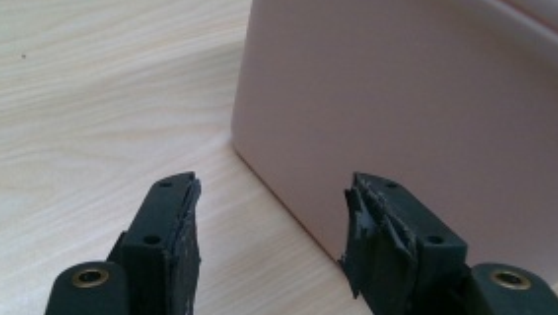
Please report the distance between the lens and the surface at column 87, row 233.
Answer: 17.9 cm
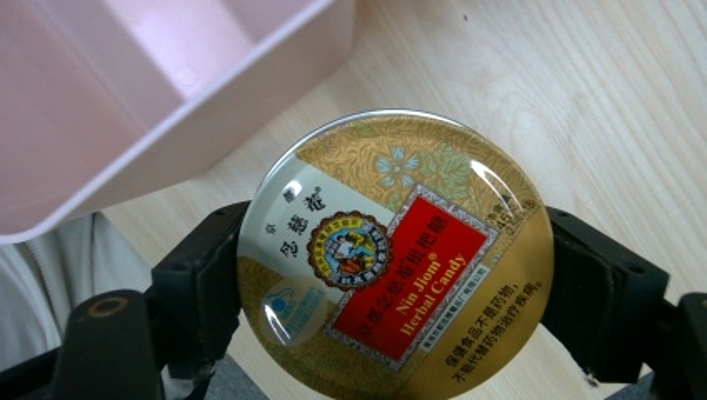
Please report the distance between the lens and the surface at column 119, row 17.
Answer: 21.7 cm
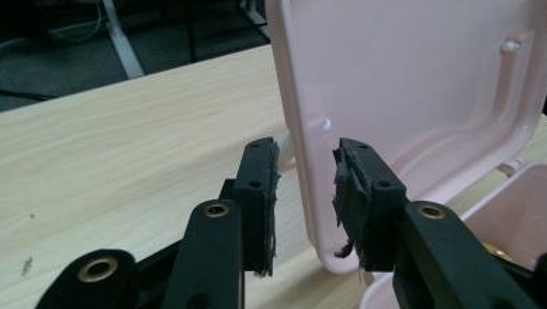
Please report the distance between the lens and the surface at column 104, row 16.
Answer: 165.0 cm
